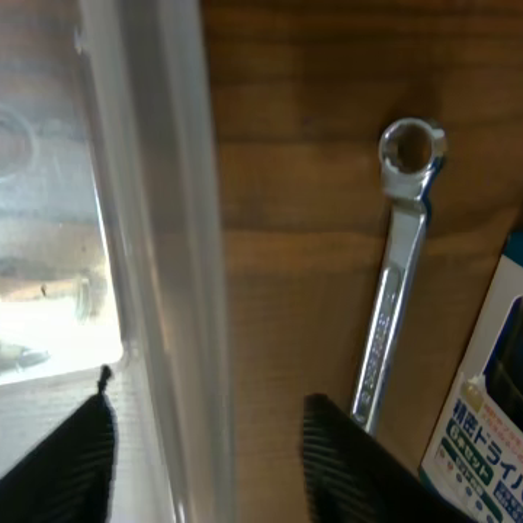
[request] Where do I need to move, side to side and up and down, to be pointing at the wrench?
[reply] 6.2 centimeters right, 3.2 centimeters up
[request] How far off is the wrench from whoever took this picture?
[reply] Roughly 14.7 centimeters
